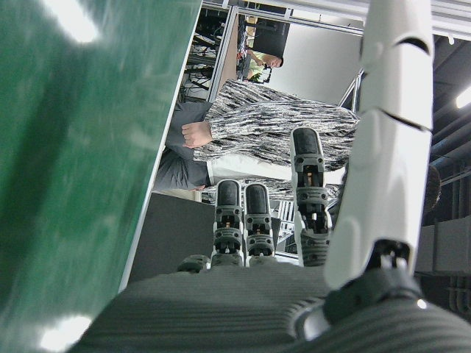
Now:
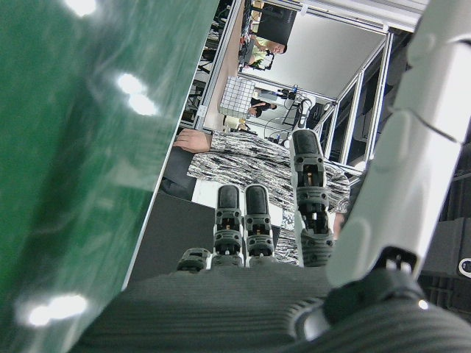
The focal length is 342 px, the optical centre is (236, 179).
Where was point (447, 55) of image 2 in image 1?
moved
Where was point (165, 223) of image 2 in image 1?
[171, 224]
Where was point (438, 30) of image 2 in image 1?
moved
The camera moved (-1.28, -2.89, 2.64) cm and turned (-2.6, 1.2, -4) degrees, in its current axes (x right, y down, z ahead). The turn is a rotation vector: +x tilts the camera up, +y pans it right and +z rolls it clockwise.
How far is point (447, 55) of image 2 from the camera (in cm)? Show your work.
Match in image 1: it moved, so can't triangulate
Depth ≈ 7.0 cm
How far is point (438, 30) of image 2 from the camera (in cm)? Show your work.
Match in image 1: it moved, so can't triangulate
Depth ≈ 7.3 cm
